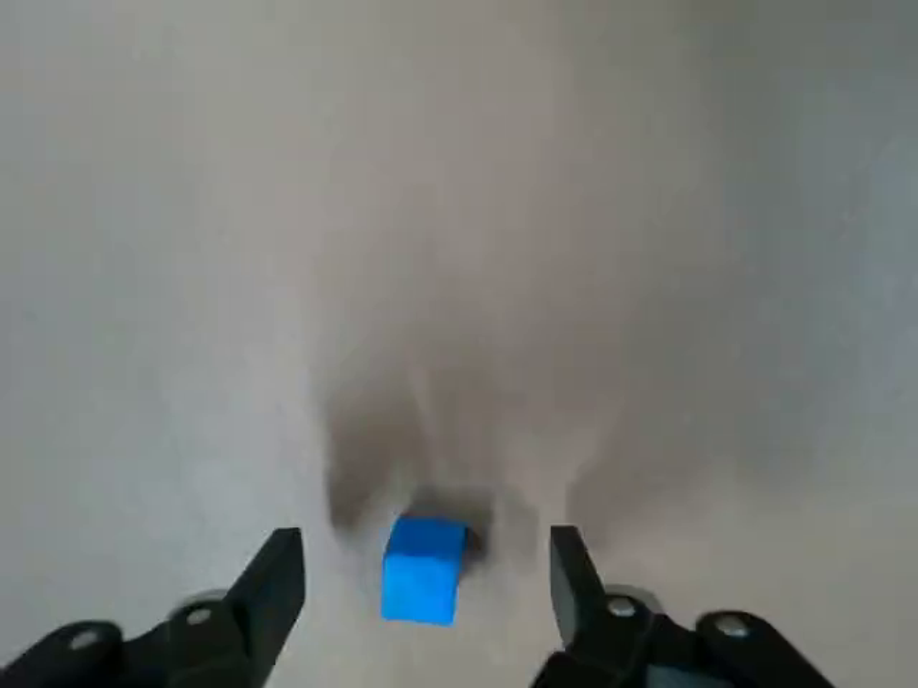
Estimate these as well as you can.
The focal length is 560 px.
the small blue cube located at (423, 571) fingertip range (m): 0.02
